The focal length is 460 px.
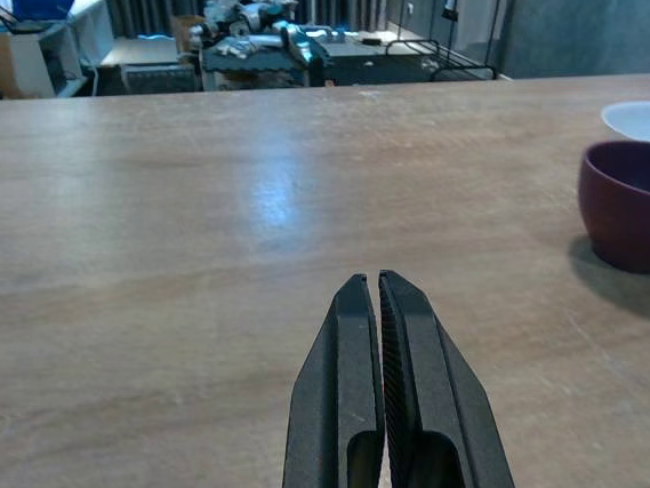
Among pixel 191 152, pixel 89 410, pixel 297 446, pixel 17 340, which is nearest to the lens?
pixel 297 446

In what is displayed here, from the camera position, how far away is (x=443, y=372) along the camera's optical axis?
0.076 m

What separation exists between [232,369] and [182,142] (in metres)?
0.315

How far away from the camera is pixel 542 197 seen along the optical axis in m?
0.386

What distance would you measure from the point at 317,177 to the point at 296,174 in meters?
0.019

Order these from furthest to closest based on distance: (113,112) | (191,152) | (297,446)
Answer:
(113,112) → (191,152) → (297,446)

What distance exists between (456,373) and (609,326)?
228 mm

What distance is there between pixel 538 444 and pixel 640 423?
51 millimetres

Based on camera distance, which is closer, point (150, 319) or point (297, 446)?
point (297, 446)

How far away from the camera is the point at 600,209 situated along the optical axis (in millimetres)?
286

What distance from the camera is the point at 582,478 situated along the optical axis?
0.186 meters

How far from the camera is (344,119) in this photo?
54.4 cm

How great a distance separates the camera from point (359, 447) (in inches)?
2.67

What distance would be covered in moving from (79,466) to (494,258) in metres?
0.259

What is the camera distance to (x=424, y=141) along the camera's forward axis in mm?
490

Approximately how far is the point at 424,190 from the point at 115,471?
30.1 cm

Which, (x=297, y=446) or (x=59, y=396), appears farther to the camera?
(x=59, y=396)

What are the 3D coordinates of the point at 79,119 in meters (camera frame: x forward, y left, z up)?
(0.525, 0.285, 0.145)

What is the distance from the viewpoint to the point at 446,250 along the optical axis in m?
0.317

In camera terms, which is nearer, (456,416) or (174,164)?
(456,416)

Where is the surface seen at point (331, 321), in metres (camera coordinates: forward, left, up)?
(0.087, -0.001, -0.015)

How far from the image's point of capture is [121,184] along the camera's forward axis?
0.393m

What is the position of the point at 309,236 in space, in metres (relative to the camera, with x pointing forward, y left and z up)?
(0.330, 0.011, 0.006)
